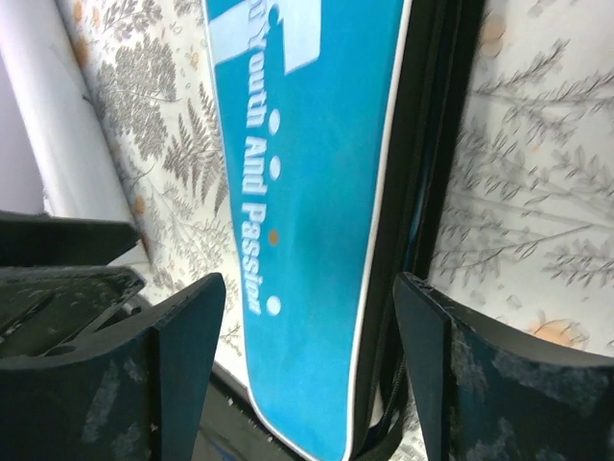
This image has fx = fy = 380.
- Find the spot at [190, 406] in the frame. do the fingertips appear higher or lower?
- higher
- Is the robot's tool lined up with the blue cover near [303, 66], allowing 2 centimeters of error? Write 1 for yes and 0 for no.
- 0
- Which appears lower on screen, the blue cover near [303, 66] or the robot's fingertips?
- the robot's fingertips
